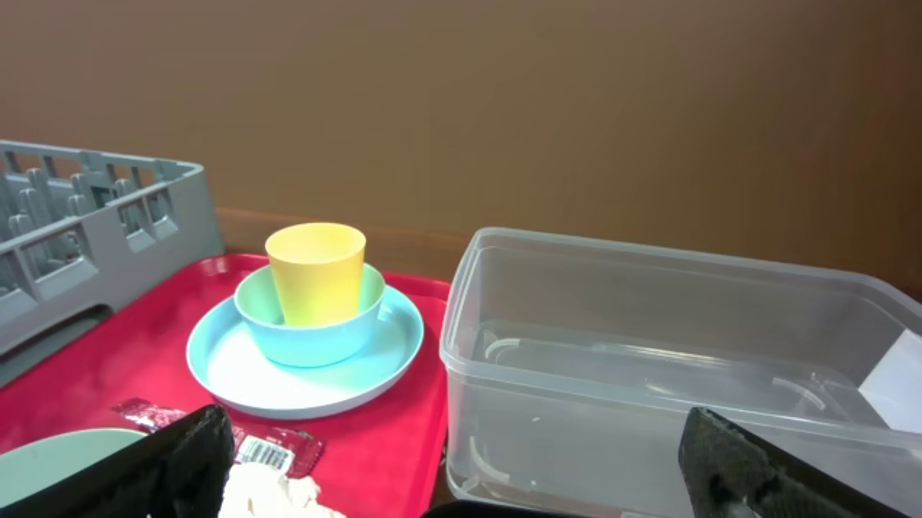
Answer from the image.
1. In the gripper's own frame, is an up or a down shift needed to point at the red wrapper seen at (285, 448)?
Move the gripper down.
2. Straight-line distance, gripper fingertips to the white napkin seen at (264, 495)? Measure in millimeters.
185mm away.
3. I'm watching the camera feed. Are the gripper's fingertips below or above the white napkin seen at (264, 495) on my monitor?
In the picture, the gripper's fingertips are above the white napkin seen at (264, 495).
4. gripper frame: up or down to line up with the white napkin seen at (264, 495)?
It's down.
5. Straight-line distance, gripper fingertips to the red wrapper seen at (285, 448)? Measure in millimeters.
242mm away.
